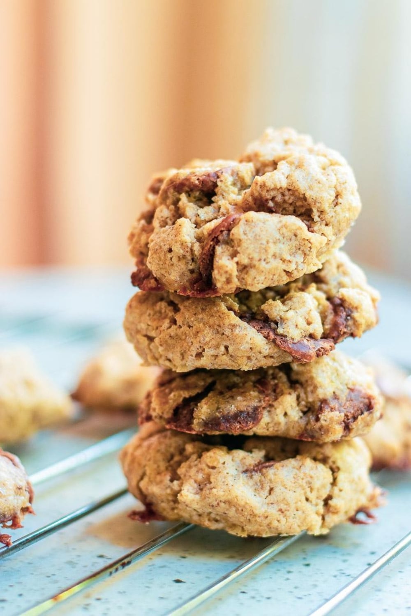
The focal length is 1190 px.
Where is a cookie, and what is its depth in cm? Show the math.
Location: (248, 482)
Opposite edges: (124, 473), (379, 491)
Size in pixels = √((379 − 124)² + (491 − 473)²) = 256 px
Actual size ≈ 6.6 cm
Distance = focal length × actual size ÷ size in pixels = 1190 × 6.6 ÷ 256 = 30.7 cm
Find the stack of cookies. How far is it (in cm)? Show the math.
Location: (254, 344)
Opposite edges: (250, 144), (257, 535)
Size in pixels = √((257 − 250)² + (535 − 144)²) = 391 px
Actual size ≈ 9.9 cm
Distance = focal length × actual size ÷ size in pixels = 1190 × 9.9 ÷ 391 = 30.1 cm
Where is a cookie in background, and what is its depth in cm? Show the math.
Location: (114, 379)
Opposite edges: (73, 399), (152, 366)
Size in pixels = √((152 − 73)² + (399 − 366)²) = 86 px
Actual size ≈ 3.0 cm
Distance = focal length × actual size ÷ size in pixels = 1190 × 3.0 ÷ 86 = 41.5 cm
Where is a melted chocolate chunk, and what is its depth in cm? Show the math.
Location: (291, 347)
Opposite edges: (242, 319), (327, 353)
Size in pixels = √((327 − 242)² + (353 − 319)²) = 92 px
Actual size ≈ 2.2 cm
Distance = focal length × actual size ÷ size in pixels = 1190 × 2.2 ÷ 92 = 28.5 cm
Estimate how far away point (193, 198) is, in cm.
29.8
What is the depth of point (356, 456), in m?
0.32
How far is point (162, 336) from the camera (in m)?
0.30
